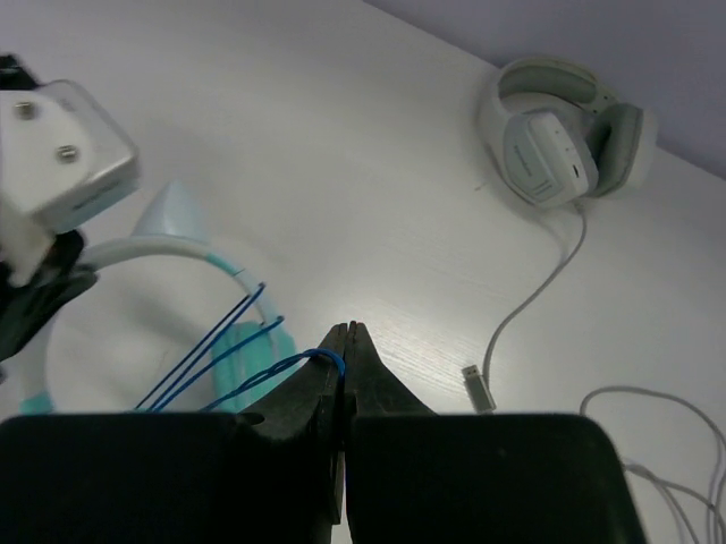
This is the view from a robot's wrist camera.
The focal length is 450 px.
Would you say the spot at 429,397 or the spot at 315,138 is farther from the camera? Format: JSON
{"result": "spot at 315,138"}
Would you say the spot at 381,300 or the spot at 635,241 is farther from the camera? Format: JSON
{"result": "spot at 635,241"}
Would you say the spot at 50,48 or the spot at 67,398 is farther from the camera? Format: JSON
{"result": "spot at 50,48"}
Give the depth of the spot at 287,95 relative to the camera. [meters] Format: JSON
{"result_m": 0.519}
